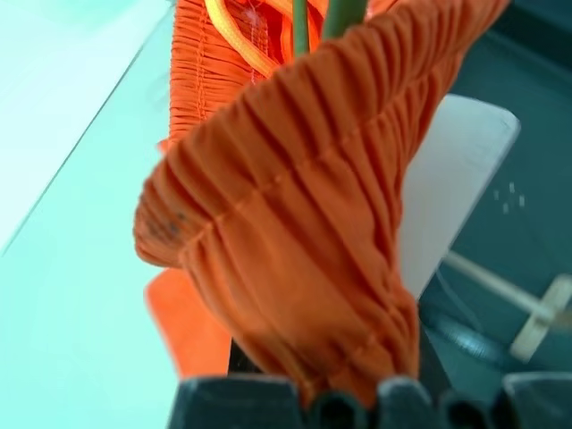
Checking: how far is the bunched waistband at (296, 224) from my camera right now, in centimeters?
The camera is 9.4 cm from the bunched waistband at (296, 224).
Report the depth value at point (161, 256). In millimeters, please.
I'd estimate 114 mm.
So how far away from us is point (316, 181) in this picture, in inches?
Roughly 3.8 in from the viewpoint.
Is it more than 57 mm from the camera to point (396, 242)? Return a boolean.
true
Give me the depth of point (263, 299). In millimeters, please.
About 90 mm from the camera.
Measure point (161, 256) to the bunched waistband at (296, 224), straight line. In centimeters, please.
roughly 4.9 cm
